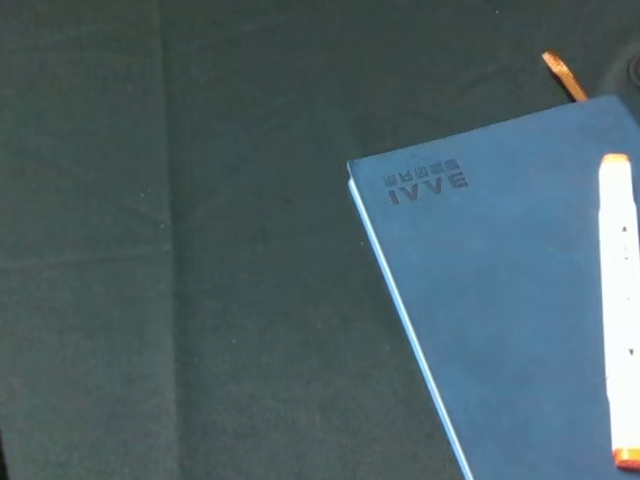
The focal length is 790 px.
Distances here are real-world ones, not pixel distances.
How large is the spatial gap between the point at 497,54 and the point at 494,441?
0.258 metres

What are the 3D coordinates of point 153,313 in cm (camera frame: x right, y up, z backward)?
(-8.7, -3.8, -41.3)

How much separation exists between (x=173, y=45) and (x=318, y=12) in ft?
0.328

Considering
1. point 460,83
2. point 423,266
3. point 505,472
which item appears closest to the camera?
point 505,472

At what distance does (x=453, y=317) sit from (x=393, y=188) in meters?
0.083

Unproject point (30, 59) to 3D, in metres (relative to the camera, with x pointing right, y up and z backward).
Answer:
(-0.193, 0.121, -0.530)

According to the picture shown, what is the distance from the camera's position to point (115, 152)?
481mm

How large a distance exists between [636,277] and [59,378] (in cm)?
28.6

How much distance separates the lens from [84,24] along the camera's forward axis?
0.547m

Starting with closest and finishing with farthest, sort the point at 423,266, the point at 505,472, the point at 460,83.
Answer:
the point at 505,472 < the point at 423,266 < the point at 460,83

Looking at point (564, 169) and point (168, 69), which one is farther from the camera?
point (168, 69)

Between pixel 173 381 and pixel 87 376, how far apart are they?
0.044 meters

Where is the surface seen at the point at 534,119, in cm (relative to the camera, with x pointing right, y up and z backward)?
(12.0, 6.7, -45.1)

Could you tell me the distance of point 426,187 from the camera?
1.412 ft

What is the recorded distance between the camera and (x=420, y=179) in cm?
43.4

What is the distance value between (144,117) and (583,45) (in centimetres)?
27.5

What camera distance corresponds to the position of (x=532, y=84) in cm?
48.7

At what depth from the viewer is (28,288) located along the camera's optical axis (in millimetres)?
426

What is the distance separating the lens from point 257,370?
15.31 inches

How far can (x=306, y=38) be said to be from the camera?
0.526m

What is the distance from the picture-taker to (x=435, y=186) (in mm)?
431

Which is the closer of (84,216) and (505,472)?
(505,472)

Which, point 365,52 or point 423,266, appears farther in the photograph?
point 365,52
